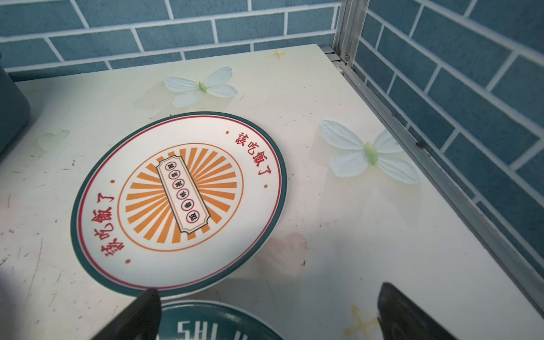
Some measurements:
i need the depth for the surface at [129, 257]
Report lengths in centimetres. 16.5 cm.
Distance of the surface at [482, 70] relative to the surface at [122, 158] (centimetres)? 38.0 cm.
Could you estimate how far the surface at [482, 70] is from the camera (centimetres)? 23.5 cm.
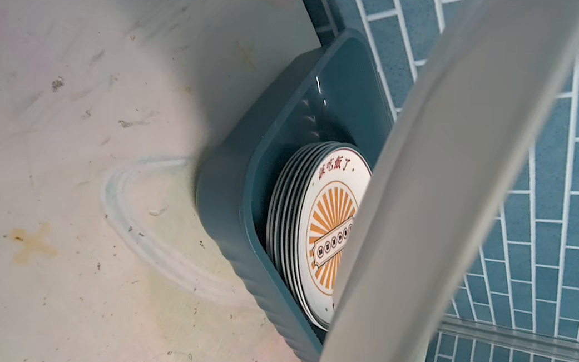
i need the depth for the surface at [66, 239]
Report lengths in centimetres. 22.7 cm.
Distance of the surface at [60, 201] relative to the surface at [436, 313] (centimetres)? 22.7 cm.
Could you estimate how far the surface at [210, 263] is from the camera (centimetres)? 31.3 cm.
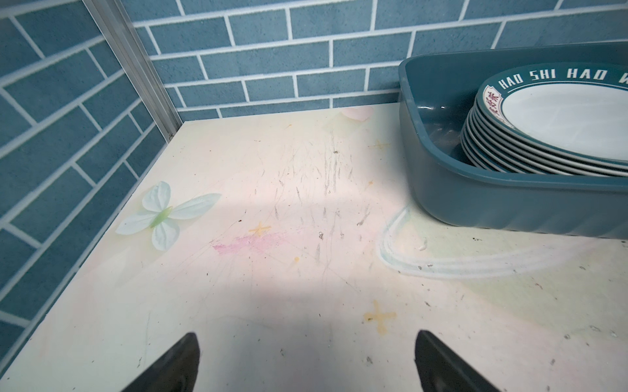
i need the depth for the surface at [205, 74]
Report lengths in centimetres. 38.4 cm.
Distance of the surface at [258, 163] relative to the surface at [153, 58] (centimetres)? 26.9 cm.
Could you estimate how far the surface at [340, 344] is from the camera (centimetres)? 16.0 cm.
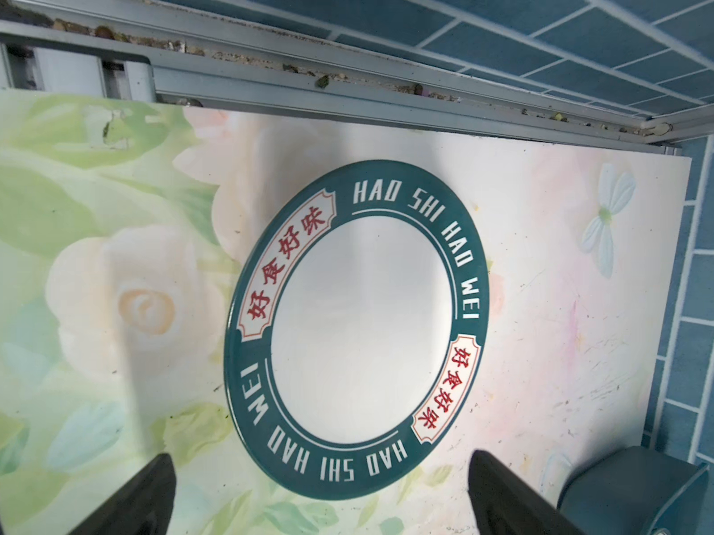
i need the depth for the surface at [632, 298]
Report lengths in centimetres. 42.0 cm.
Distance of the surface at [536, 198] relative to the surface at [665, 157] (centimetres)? 26.1 cm.
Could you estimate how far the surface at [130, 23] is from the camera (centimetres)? 13.7 cm.
